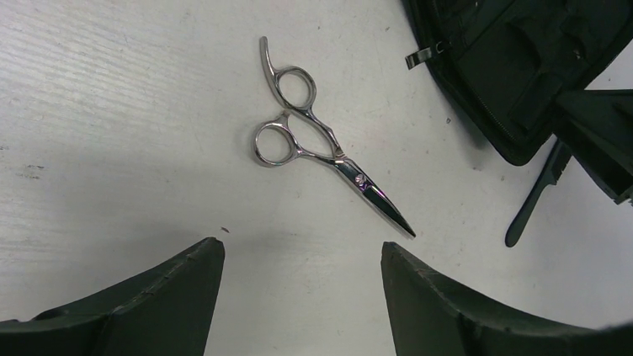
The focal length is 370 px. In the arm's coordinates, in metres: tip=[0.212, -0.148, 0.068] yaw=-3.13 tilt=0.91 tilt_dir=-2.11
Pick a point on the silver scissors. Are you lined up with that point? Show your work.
Silver scissors: at (337, 162)
Spot straight below the gripper: (242, 223)
Error right in the picture ≈ 0.060 m
Error up in the picture ≈ 0.032 m
Picture right, in the arm's axes = (cos(yaw), sin(yaw)) = (cos(-3.13), sin(-3.13)) = (-1.000, -0.012)
Picture up, in the arm's axes = (-sin(yaw), cos(yaw)) = (0.012, -1.000)
Move = error right × picture right + error up × picture up = 0.060 × (-1.000, -0.012) + 0.032 × (0.012, -1.000) = (-0.060, -0.033) m
Target = tip + move = (0.212, -0.148) + (-0.060, -0.033) = (0.152, -0.181) m
Distance to move = √((-0.060)² + (-0.033)²) = 0.068 m
Lined up (within 0.02 m)? 0.068 ≥ 0.02, so no
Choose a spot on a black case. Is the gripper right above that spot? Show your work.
Black case: at (512, 50)
Spot straight below the gripper: (242, 223)
Error right in the picture ≈ 0.211 m
Error up in the picture ≈ 0.117 m
Picture right, in the arm's axes = (cos(yaw), sin(yaw)) = (cos(-3.13), sin(-3.13)) = (-1.000, -0.012)
Picture up, in the arm's axes = (-sin(yaw), cos(yaw)) = (0.012, -1.000)
Move = error right × picture right + error up × picture up = 0.211 × (-1.000, -0.012) + 0.117 × (0.012, -1.000) = (-0.210, -0.120) m
Target = tip + move = (0.212, -0.148) + (-0.210, -0.120) = (0.002, -0.268) m
Distance to move = √((-0.210)² + (-0.120)²) = 0.242 m
Lined up (within 0.02 m)? 0.242 ≥ 0.02, so no
